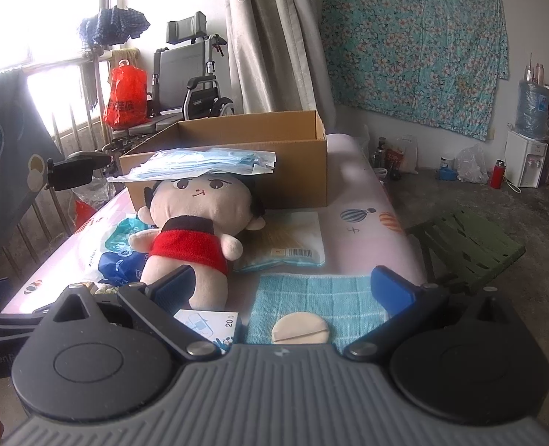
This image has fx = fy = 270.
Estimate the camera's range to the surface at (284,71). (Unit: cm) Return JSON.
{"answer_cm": 98.8}
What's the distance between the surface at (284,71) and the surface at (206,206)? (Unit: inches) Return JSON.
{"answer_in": 35.8}
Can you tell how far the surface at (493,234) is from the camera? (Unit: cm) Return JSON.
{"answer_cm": 59.9}
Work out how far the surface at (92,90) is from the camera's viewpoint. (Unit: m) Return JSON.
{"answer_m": 1.393}
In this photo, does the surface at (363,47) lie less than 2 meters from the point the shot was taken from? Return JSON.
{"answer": true}
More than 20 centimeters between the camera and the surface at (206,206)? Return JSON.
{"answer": true}
